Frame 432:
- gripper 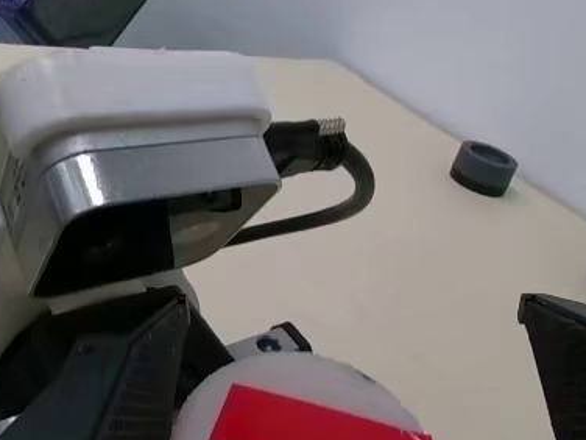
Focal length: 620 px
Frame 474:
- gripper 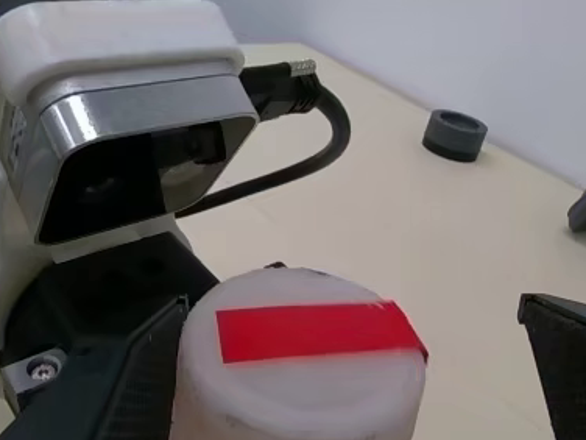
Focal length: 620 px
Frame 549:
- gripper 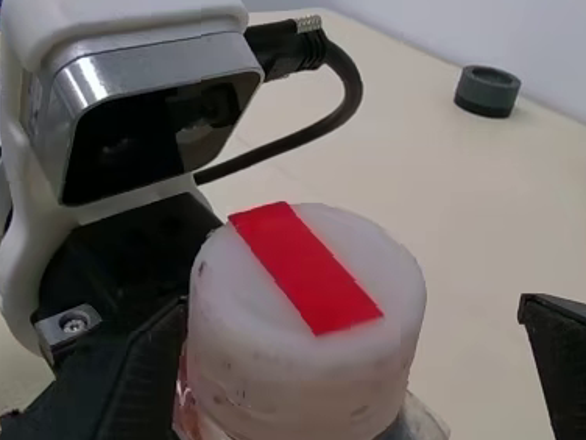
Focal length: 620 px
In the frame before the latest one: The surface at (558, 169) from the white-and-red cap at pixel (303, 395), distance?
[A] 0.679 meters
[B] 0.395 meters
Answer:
[A]
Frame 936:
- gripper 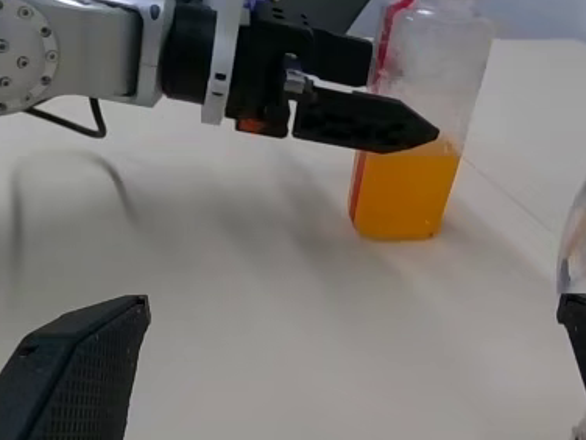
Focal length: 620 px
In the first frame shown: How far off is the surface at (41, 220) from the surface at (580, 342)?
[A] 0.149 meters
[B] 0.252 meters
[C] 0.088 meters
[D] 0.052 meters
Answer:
[C]
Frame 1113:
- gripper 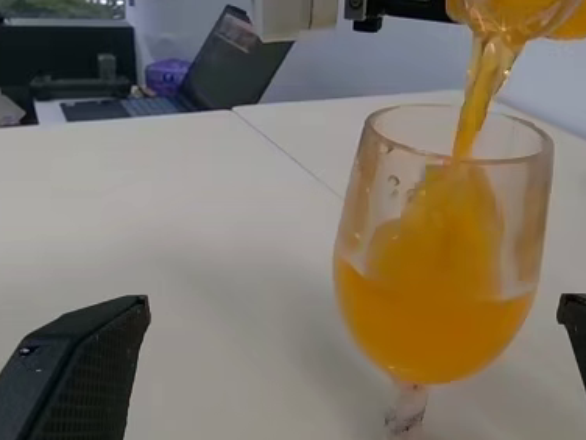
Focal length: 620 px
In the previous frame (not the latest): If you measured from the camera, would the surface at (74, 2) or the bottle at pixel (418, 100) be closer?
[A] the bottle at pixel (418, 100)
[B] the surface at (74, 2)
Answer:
[B]
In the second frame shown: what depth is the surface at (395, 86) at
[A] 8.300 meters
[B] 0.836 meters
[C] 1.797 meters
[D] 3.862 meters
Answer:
[B]
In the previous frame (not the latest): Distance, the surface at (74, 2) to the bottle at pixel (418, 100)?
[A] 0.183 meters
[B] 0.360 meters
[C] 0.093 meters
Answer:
[A]
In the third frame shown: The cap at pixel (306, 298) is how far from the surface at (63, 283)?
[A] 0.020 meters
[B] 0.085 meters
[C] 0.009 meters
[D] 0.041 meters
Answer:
[B]
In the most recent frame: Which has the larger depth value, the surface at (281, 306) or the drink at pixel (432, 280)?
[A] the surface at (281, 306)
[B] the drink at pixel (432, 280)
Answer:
[A]
